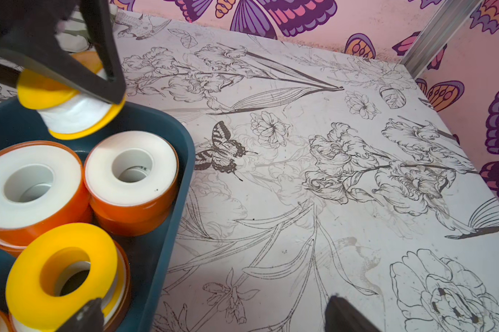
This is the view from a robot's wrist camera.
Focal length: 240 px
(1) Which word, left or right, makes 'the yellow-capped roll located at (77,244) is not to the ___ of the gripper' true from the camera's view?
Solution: Right.
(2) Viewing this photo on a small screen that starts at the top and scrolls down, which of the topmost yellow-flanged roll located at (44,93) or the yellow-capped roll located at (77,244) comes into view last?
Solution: The yellow-capped roll.
